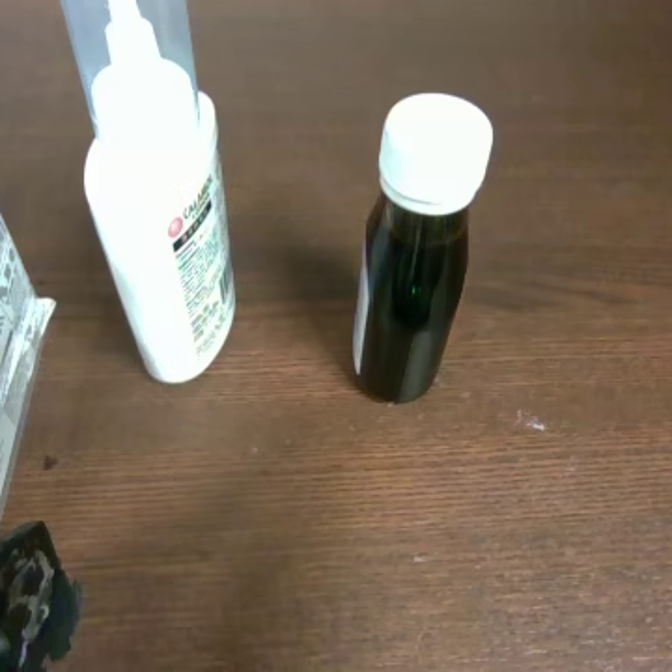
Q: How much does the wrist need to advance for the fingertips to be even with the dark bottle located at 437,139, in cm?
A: 9.8 cm
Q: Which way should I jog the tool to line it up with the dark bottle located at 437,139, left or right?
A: right
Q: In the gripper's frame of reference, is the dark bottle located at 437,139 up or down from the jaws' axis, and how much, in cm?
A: up 5.1 cm
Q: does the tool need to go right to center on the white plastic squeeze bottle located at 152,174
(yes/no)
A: no
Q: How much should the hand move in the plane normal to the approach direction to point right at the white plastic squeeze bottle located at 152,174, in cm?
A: left 5.5 cm, up 4.2 cm
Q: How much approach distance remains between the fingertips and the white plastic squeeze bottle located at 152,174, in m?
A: 0.099 m
